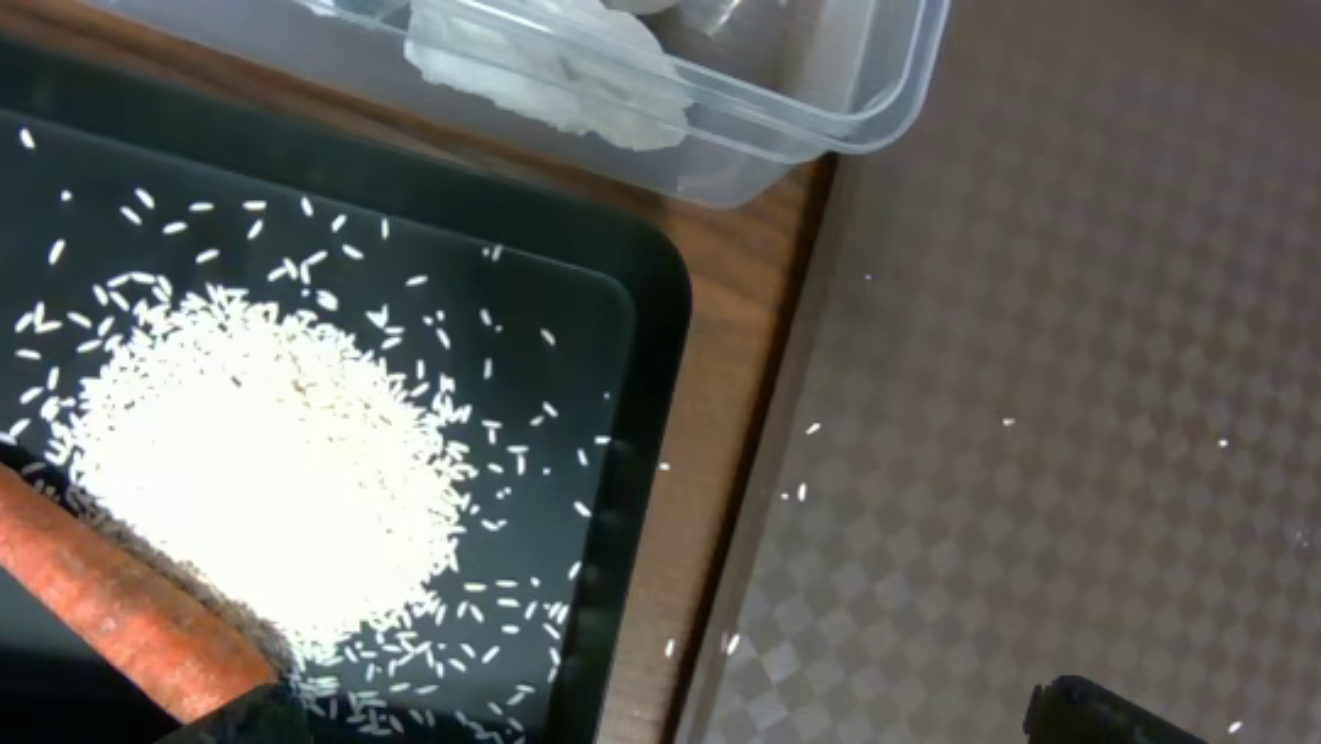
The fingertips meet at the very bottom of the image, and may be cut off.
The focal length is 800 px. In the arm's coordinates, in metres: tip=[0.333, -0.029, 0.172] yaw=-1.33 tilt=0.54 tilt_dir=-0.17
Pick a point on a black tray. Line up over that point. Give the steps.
Black tray: at (3, 701)
Where the gripper would land: (537, 556)
Offset right in the picture ~ -0.157 m
Offset up in the picture ~ -0.042 m
Picture right, in the arm's axes = (cos(yaw), sin(yaw)) = (cos(-1.33), sin(-1.33)) = (0.238, -0.971)
Picture up, in the arm's axes = (-sin(yaw), cos(yaw)) = (0.971, 0.238)
Move = offset right * picture right + offset up * picture up = -0.157 * (0.238, -0.971) + (-0.042) * (0.971, 0.238) = (-0.078, 0.142) m
New position = tip + move = (0.333, -0.029) + (-0.078, 0.142) = (0.255, 0.113) m
Length of the move = sqrt((-0.078)**2 + 0.142**2) = 0.162 m
Already lined up (within 0.02 m)? 0.162 >= 0.02, so no
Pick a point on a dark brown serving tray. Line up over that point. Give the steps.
Dark brown serving tray: at (1106, 417)
Where the gripper would land: (537, 556)
Offset right in the picture ~ 0.224 m
Offset up in the picture ~ 0.053 m
Picture right, in the arm's axes = (cos(yaw), sin(yaw)) = (cos(-1.33), sin(-1.33)) = (0.238, -0.971)
Picture up, in the arm's axes = (-sin(yaw), cos(yaw)) = (0.971, 0.238)
Move = offset right * picture right + offset up * picture up = 0.224 * (0.238, -0.971) + 0.053 * (0.971, 0.238) = (0.105, -0.205) m
New position = tip + move = (0.333, -0.029) + (0.105, -0.205) = (0.438, -0.234) m
Length of the move = sqrt(0.105**2 + (-0.205)**2) = 0.230 m
Already lined up (within 0.02 m)? 0.230 >= 0.02, so no
